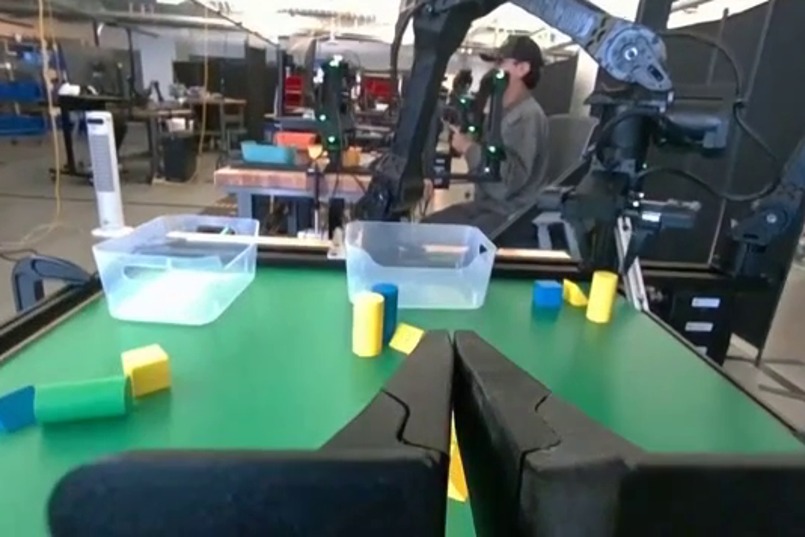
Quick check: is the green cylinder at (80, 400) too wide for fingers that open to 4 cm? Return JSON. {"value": false}
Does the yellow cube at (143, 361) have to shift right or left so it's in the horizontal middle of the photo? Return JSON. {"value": "right"}
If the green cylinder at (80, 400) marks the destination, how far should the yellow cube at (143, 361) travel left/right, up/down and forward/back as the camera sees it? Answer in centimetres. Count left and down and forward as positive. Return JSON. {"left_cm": 2.6, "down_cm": 2.3, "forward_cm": -4.5}
